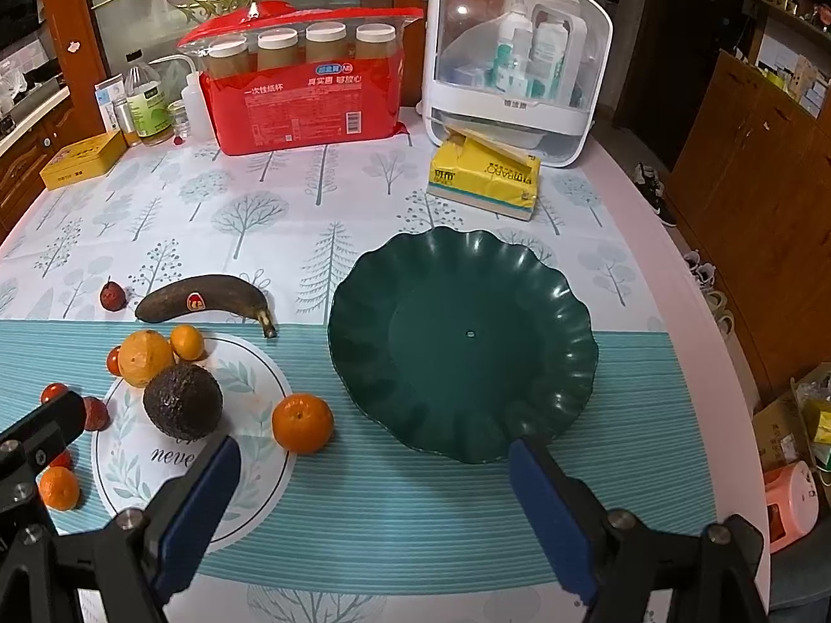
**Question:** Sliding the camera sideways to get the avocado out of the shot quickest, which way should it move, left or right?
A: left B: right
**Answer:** B

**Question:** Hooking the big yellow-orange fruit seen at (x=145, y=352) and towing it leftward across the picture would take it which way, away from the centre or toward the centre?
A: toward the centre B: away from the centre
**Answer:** B

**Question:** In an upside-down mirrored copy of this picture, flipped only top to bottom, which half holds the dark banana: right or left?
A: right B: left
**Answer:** B

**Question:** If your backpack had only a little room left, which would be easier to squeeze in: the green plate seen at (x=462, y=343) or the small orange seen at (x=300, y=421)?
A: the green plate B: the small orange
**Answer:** B

